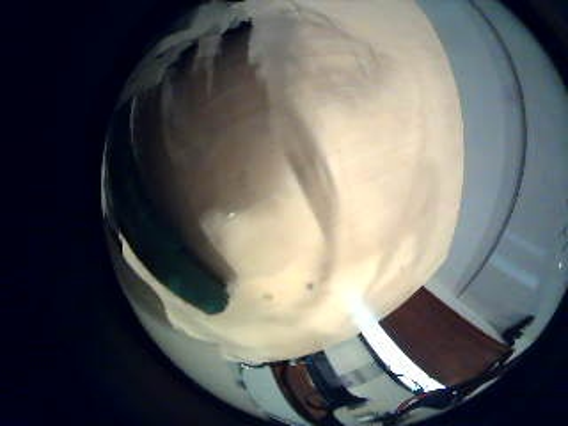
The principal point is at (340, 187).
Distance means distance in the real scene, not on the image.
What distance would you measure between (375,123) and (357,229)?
73 mm

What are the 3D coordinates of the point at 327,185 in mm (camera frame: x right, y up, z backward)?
(-8, 1, -74)

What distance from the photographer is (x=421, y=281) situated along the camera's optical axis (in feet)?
0.70

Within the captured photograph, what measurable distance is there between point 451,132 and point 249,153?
197 millimetres

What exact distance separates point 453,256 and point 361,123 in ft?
3.95

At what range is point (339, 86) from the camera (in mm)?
63

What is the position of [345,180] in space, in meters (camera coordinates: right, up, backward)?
(0.002, 0.004, -0.078)

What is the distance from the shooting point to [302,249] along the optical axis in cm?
7.7

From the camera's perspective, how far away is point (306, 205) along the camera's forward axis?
0.235 feet

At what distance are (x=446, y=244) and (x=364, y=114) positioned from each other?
29.4 cm

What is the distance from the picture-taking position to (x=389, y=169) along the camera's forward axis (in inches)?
3.59

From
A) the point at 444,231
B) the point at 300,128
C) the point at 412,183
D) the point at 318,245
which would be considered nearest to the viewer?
the point at 300,128

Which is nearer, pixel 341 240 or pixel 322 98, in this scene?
pixel 322 98

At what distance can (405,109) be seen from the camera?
86mm

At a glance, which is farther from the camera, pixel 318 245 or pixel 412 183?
pixel 412 183

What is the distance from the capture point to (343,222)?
0.09 meters

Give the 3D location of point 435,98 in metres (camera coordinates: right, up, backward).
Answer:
(0.096, 0.090, -0.100)

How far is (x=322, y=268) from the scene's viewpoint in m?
0.09

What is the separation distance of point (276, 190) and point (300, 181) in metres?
0.01

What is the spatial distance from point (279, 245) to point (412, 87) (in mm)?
151

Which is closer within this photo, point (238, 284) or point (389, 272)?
point (238, 284)

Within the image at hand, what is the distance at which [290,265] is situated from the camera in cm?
7.5

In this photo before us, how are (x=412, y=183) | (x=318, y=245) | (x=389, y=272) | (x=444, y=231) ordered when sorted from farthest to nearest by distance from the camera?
(x=444, y=231) > (x=389, y=272) > (x=412, y=183) > (x=318, y=245)
